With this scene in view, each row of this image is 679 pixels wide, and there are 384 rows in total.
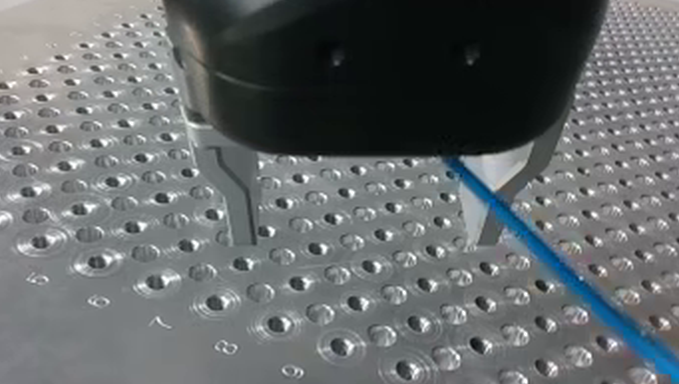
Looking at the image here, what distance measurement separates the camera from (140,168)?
23.3 cm

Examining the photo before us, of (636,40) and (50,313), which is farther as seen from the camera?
(636,40)

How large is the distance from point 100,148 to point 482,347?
0.17 metres

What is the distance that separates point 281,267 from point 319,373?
0.144 feet

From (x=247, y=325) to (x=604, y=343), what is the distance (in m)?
0.12

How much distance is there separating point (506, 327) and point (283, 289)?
0.07 m

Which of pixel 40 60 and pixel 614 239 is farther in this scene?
pixel 40 60

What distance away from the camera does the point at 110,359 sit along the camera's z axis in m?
0.16

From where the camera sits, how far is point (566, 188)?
0.930ft

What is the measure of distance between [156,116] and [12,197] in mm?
80

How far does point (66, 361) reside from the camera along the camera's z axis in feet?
0.51

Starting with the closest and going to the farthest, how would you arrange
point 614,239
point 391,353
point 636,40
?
point 391,353
point 614,239
point 636,40

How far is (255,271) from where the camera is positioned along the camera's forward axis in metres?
0.20

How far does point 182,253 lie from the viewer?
19.8cm

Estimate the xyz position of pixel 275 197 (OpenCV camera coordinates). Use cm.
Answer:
(-2.5, 0.2, 23.4)

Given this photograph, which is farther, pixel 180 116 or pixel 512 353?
pixel 180 116

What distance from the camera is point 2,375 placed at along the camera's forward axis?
0.486ft

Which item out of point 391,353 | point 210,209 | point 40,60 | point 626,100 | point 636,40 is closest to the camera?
point 391,353

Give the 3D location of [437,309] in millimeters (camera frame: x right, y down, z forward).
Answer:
(32, 38, 198)

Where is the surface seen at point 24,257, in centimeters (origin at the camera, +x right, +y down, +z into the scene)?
(-9.6, 2.0, 18.3)

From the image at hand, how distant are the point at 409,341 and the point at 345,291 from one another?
0.03 meters

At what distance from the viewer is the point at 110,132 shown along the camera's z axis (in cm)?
25.0

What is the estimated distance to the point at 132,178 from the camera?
0.745 feet
